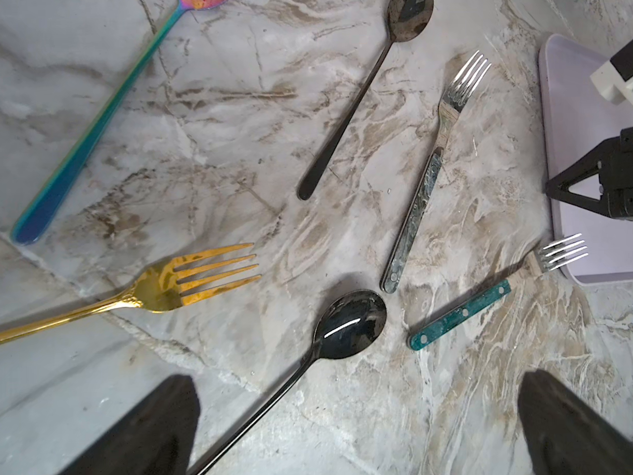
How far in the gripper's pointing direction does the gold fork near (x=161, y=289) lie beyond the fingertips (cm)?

~8.9 centimeters.

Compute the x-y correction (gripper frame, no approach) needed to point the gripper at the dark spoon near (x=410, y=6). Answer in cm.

Right: 4.2 centimeters / up: 8.6 centimeters.

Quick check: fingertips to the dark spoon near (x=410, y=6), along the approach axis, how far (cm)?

~26.7 centimeters.

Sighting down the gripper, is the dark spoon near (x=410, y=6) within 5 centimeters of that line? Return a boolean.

False

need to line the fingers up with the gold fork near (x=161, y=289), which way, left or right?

Left.

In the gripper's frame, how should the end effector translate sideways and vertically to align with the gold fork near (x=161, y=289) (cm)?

Left: 11.1 centimeters / down: 4.5 centimeters.

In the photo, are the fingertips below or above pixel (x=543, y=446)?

Above.

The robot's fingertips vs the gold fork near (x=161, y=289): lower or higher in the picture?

Lower.

